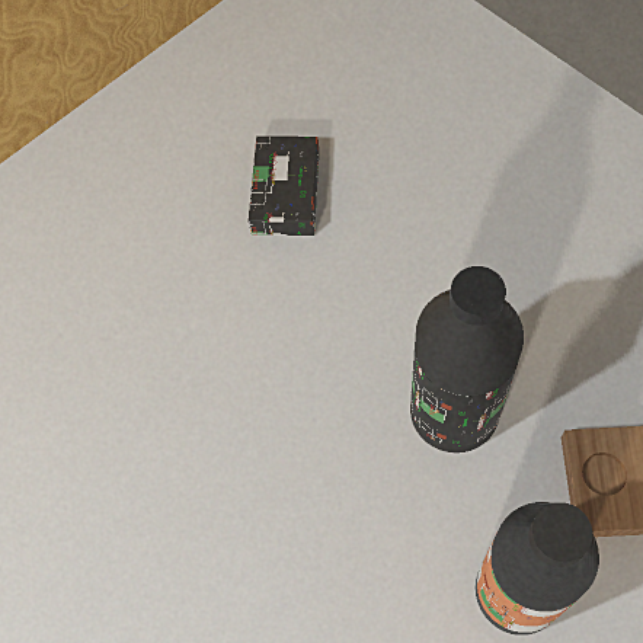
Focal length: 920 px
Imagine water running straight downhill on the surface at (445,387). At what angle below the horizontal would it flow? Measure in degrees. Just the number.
90
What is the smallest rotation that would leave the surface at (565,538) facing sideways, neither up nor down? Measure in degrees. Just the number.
90
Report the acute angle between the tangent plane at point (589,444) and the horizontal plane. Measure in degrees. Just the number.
0
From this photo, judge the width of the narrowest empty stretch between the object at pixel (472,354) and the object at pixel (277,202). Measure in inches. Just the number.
6
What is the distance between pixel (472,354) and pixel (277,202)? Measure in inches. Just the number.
10
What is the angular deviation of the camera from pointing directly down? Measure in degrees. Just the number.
26
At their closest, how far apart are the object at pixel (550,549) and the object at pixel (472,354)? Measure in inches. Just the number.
3
